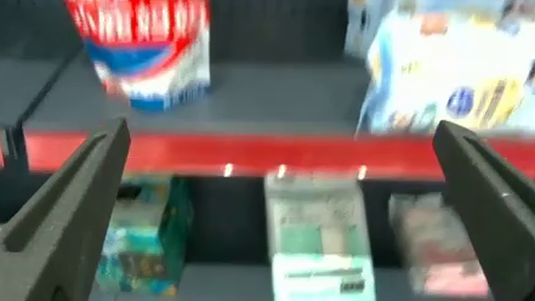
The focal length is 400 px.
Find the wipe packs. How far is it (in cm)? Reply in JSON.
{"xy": [485, 52], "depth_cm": 34.8}
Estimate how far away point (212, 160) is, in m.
0.408
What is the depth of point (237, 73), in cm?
48.7
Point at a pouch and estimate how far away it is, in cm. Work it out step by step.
Pixel: (134, 10)
Opposite edges: (72, 17), (209, 17)
Size in the image = 209 - 72 = 137 px
Real size ≈ 13.2 cm
Distance from the camera = focal length · real size / size in the image = 400 · 13.2 / 137 = 38.5 cm
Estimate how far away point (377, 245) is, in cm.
77.4
